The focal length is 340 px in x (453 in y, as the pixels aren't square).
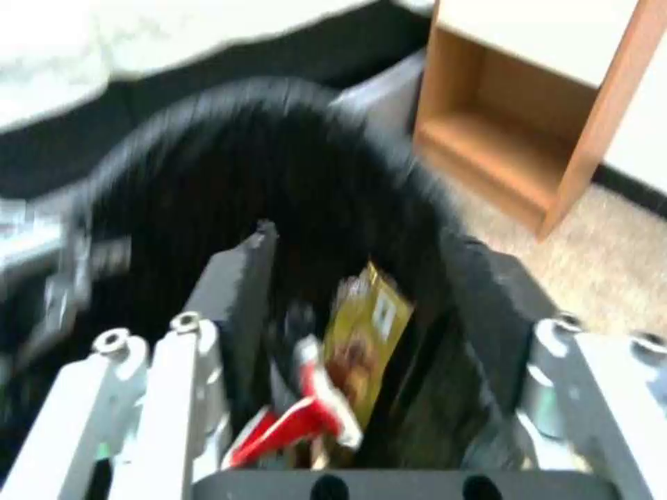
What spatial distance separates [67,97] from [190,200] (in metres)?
0.316

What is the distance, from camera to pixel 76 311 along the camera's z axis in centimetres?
19.6

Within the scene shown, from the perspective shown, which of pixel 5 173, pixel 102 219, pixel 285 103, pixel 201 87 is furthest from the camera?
pixel 201 87

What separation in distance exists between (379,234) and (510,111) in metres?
0.952

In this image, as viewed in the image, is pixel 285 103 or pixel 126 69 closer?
pixel 285 103

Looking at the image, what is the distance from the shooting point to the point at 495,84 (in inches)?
40.97

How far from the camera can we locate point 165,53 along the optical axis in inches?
19.23

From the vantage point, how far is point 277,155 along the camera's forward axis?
0.271m

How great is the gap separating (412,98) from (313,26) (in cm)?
36.5

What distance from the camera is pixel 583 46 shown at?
0.618 m

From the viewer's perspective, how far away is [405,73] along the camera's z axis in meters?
0.867

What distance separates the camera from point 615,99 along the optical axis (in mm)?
699

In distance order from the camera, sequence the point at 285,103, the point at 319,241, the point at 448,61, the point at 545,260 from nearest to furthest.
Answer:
1. the point at 285,103
2. the point at 319,241
3. the point at 545,260
4. the point at 448,61

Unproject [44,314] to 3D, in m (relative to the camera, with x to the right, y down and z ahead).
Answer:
(-0.160, 0.026, 0.185)

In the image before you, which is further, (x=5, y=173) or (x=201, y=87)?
(x=201, y=87)

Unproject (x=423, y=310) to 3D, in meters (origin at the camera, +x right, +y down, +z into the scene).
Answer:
(0.068, 0.033, 0.259)

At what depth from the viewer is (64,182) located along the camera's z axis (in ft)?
1.661

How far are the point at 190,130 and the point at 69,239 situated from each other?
8.9cm

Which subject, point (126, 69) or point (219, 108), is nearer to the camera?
point (219, 108)

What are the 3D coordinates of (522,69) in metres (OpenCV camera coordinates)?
(0.540, -0.394, 0.968)

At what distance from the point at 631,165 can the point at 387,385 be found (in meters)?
0.964

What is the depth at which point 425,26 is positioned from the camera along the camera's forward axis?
2.925ft

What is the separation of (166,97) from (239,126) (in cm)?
36.9
